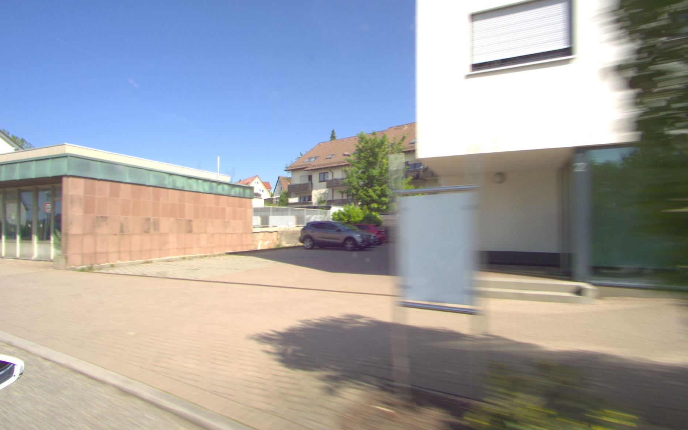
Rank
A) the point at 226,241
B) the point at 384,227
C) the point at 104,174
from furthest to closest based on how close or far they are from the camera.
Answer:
1. the point at 384,227
2. the point at 226,241
3. the point at 104,174

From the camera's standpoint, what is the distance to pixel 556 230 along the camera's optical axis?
30.6ft

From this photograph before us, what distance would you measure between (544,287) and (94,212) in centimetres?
1323

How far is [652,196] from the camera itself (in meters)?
2.26

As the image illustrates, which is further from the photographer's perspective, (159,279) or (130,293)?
(159,279)

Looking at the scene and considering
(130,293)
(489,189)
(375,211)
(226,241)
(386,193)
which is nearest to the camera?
(130,293)

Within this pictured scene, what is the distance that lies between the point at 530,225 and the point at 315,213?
20842 millimetres

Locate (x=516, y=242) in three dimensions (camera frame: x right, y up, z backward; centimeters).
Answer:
(463, -71, -968)

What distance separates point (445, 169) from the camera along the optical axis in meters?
9.43

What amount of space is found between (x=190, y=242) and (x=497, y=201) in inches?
488

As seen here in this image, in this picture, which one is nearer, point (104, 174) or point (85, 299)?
point (85, 299)

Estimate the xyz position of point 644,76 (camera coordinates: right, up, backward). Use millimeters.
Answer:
(1566, 694, -1898)

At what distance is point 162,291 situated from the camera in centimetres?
763

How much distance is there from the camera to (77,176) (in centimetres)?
1156

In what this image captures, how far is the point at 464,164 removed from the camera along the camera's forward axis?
868 centimetres

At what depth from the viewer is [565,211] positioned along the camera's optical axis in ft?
26.6

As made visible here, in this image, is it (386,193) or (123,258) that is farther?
(386,193)

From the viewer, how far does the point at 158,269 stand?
37.3 feet

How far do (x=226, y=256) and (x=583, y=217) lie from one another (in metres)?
13.3

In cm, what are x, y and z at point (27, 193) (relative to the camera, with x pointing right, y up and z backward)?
(-1357, 88, -1542)

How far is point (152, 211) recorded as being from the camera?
1398cm

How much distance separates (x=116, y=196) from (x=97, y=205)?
73 cm

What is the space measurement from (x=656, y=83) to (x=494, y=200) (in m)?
8.16
